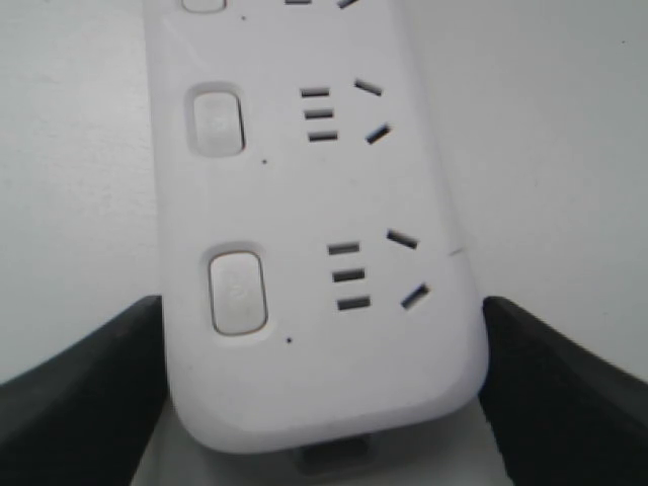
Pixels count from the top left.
the 3d offset from hand to the switch at pixel (235, 272) in hand frame
[A] 1.9 centimetres left, 2.8 centimetres down, 1.2 centimetres back
[B] 1.9 centimetres left, 2.8 centimetres up, 1.2 centimetres back
=> [B] 1.9 centimetres left, 2.8 centimetres up, 1.2 centimetres back
distance from fingertips to the power strip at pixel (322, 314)?
[A] 5.4 centimetres
[B] 2.6 centimetres
=> [B] 2.6 centimetres
